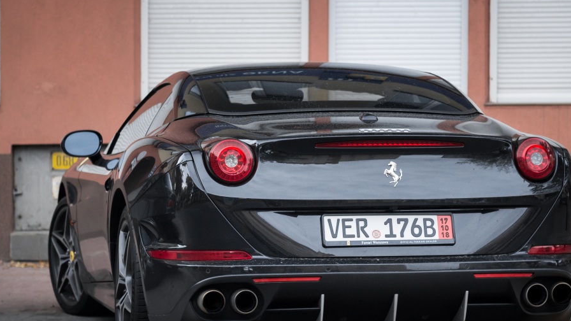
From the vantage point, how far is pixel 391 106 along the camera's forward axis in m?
5.06

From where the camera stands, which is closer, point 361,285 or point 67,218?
point 361,285

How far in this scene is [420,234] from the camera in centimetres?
441

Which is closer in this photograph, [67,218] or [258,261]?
[258,261]

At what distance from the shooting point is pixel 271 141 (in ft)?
14.4

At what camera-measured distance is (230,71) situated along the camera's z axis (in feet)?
17.9

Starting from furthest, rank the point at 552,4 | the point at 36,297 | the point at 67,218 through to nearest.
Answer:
the point at 552,4 → the point at 36,297 → the point at 67,218

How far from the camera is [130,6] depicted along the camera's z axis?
36.8 feet

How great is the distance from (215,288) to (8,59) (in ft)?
24.6

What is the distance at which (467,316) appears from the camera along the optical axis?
14.7ft

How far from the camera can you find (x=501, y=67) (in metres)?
11.1

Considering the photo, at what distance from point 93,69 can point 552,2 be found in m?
4.76

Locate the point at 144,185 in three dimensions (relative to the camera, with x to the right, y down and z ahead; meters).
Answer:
(-0.62, 0.11, 4.77)

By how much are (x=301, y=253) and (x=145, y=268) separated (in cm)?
72

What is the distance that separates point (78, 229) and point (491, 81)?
5691mm

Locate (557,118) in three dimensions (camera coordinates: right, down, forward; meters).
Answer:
(2.73, -0.43, 10.84)

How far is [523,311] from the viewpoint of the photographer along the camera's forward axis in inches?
179

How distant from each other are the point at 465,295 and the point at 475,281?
0.08m

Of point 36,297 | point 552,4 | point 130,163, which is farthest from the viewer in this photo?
point 552,4

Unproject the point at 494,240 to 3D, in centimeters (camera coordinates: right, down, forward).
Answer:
(86, 33, 445)

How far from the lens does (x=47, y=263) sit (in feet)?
37.4

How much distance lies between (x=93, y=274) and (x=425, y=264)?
249 cm

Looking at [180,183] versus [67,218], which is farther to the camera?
[67,218]
